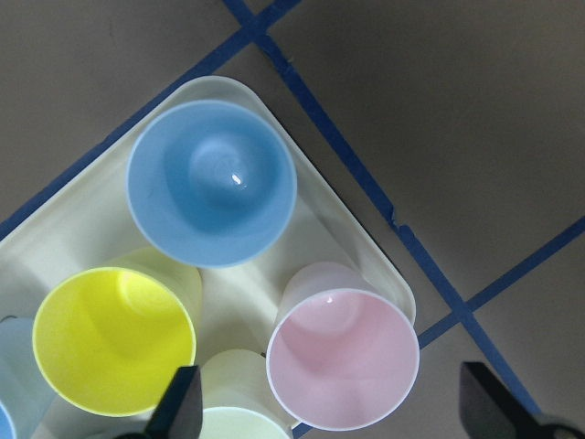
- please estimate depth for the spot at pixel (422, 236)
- Roughly 0.289m.
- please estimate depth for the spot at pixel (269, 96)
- Roughly 0.267m.
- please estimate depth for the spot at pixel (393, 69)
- Roughly 0.268m.
